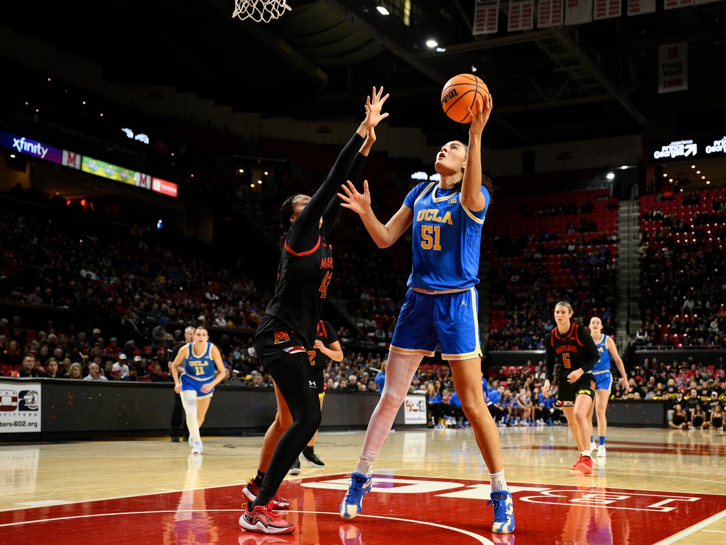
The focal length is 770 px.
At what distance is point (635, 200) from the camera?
3959 centimetres

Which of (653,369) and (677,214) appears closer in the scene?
(653,369)

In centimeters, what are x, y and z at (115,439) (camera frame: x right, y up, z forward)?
(-474, -319, 1486)

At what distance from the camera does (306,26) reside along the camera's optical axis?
32.1 metres

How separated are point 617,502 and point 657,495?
77cm

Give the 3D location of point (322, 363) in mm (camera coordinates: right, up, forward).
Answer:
(-512, -1148, 9716)

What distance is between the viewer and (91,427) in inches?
564

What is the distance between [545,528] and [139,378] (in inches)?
545

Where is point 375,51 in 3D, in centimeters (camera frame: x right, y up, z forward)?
(55, 994, 3481)

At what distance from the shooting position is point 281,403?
5.31 m

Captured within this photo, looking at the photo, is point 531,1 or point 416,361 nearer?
point 416,361

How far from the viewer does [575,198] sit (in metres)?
41.7

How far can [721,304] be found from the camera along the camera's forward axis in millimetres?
32687

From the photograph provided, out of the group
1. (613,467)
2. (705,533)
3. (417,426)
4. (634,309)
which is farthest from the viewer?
(634,309)

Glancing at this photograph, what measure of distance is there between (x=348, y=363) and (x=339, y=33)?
14.7m

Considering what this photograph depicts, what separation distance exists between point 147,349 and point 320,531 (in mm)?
16947

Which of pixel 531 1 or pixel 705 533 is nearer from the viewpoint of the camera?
pixel 705 533

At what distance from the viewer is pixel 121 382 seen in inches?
591

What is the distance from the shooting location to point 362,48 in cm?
3457

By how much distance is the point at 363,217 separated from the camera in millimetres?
5263

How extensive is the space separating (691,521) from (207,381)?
28.0ft

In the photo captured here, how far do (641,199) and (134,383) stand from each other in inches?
1229

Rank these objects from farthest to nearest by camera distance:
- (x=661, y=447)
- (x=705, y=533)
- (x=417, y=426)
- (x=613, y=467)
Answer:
(x=417, y=426)
(x=661, y=447)
(x=613, y=467)
(x=705, y=533)
